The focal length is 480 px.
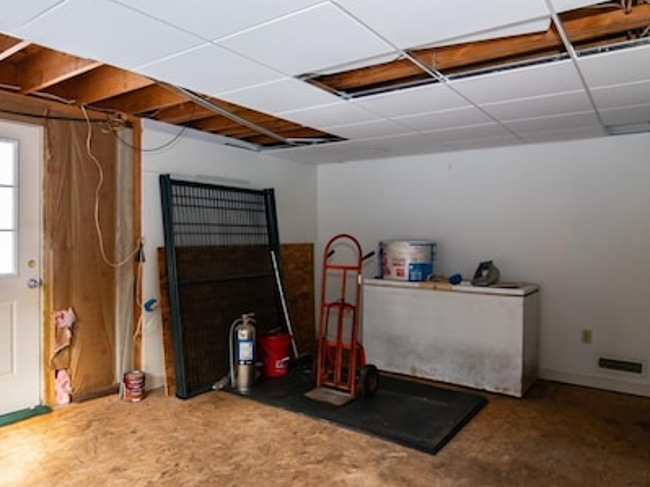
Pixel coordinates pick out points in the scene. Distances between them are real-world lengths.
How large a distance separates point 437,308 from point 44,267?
347cm

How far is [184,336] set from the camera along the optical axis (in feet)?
13.3

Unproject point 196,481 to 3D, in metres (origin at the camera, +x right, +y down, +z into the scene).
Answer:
(-0.74, 1.34, 2.65)

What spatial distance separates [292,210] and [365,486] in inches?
138

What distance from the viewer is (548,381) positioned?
4878 mm

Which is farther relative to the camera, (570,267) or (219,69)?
(570,267)

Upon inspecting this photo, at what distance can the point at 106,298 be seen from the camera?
381 centimetres

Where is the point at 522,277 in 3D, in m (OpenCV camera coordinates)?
(1.86, 0.33, 5.01)

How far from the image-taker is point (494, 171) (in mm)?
5128

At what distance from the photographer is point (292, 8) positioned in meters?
1.98

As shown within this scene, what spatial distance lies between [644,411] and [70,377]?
14.8 feet

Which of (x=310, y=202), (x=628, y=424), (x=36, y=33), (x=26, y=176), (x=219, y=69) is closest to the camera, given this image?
(x=36, y=33)

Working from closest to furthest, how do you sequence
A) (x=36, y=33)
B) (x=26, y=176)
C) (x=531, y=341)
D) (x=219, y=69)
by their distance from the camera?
(x=36, y=33), (x=219, y=69), (x=26, y=176), (x=531, y=341)

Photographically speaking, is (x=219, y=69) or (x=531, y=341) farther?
(x=531, y=341)

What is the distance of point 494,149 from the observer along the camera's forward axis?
16.7 feet

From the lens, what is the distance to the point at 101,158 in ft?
12.3

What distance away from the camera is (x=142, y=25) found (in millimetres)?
2057

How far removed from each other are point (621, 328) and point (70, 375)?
15.4 ft

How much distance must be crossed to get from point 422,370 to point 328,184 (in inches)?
98.1

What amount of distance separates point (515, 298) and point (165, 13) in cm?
363

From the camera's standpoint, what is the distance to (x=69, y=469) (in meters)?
2.66

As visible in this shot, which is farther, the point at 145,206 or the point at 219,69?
the point at 145,206

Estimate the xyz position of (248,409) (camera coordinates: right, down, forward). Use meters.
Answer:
(-0.63, 1.32, 3.79)
